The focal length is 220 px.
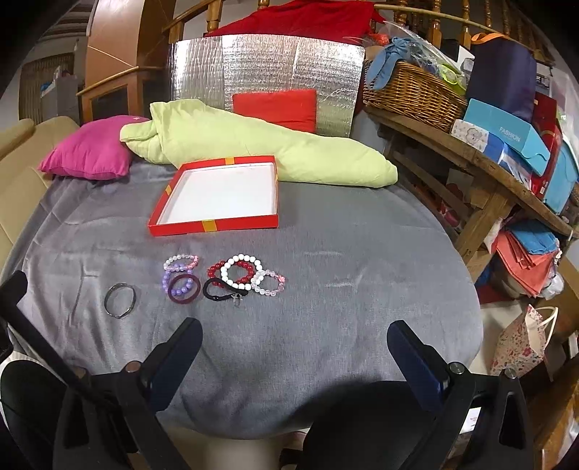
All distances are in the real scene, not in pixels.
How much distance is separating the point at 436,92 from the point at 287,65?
0.701 metres

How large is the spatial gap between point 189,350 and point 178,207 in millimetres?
441

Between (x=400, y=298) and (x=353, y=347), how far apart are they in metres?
0.123

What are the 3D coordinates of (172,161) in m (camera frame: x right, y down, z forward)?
(-0.342, -0.265, 0.524)

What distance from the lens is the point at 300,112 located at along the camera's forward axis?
2.942 feet

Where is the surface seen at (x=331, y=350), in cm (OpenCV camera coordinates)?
(5.0, 12.4, 26.7)

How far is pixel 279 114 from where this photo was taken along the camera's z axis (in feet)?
2.946

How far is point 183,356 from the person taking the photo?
0.082 m

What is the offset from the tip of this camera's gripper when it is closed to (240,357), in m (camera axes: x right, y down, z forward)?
(-0.065, 0.089, 0.117)

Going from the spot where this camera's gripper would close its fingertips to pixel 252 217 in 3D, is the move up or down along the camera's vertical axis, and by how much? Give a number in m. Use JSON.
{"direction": "up", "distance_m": 0.105}

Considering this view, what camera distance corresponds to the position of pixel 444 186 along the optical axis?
2.300 feet

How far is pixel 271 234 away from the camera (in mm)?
405

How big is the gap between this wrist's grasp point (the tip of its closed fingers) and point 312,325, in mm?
170

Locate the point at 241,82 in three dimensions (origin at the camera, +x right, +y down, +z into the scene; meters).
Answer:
(-0.256, -0.860, 0.841)

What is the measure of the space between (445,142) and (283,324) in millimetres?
593

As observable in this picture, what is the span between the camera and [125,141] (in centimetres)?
48.1

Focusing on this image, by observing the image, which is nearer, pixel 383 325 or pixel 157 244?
pixel 383 325

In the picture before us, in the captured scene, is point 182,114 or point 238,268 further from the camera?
point 182,114

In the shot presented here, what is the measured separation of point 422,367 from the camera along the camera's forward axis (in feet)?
0.229

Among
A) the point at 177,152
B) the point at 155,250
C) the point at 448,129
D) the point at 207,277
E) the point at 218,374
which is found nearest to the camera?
the point at 218,374

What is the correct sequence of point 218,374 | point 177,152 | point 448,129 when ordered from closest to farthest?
point 218,374 → point 177,152 → point 448,129

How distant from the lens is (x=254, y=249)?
372 millimetres

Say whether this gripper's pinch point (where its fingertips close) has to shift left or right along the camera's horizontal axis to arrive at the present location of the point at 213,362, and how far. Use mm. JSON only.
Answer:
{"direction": "left", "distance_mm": 99}

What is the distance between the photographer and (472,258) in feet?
2.300

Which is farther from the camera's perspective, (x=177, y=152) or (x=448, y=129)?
(x=448, y=129)

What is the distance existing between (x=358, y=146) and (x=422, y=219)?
0.285m

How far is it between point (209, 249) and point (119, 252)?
19.0 cm
